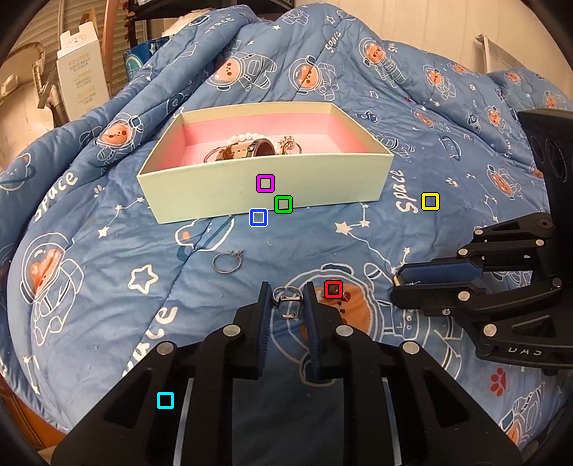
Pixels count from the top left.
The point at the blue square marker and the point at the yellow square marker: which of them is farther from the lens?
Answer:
The point at the yellow square marker.
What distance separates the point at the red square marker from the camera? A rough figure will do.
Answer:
5 in.
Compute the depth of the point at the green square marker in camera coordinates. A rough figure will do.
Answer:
7 in.
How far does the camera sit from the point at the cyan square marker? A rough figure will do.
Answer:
2 in.
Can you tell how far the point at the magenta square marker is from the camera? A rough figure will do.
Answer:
6 in.
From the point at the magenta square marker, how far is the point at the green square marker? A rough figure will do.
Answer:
1 in.
